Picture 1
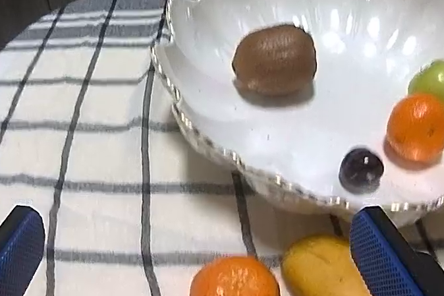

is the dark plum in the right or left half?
right
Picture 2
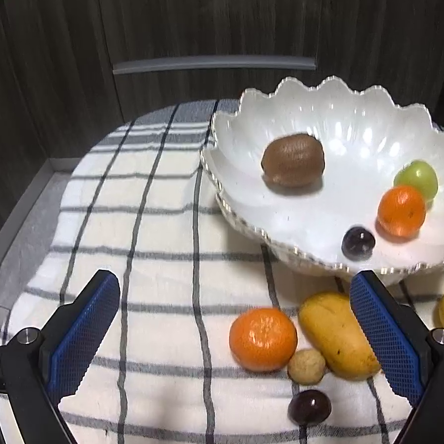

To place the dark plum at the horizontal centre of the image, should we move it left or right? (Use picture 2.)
left
